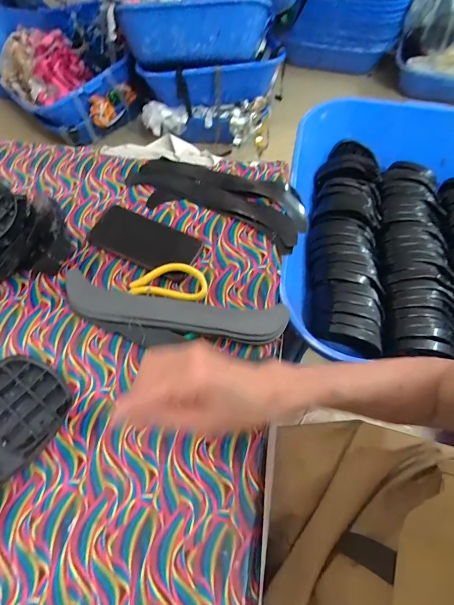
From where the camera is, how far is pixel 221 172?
599mm

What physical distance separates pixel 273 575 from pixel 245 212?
18.79 inches

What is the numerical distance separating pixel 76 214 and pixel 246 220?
271mm

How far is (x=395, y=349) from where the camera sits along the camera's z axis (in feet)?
1.925

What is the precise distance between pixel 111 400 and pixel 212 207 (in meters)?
0.326

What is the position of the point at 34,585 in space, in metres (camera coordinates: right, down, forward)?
(-0.185, 0.271, 0.338)

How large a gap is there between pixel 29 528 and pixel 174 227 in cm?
40.8

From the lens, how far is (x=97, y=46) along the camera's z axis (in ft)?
5.577

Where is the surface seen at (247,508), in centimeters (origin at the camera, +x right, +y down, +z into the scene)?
(2.1, 21.2, 36.2)

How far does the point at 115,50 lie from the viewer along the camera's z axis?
5.210 feet

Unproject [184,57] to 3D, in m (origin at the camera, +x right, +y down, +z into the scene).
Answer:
(-0.172, -0.988, 1.421)

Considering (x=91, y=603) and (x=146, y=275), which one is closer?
(x=91, y=603)

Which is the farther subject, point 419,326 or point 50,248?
point 419,326

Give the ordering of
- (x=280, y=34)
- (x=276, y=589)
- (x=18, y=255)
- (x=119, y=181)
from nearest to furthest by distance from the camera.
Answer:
(x=276, y=589), (x=18, y=255), (x=119, y=181), (x=280, y=34)

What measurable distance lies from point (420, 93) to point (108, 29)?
179.9 cm

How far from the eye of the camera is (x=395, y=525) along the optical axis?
0.350 meters

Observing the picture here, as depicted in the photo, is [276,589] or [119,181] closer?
[276,589]

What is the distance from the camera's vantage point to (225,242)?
52.8 cm

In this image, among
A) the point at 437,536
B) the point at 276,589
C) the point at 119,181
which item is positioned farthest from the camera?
the point at 119,181

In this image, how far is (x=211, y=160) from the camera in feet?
2.015

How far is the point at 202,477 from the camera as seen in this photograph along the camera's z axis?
37.8 centimetres

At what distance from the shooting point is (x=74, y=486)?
0.377 metres

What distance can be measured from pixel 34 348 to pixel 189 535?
291 millimetres
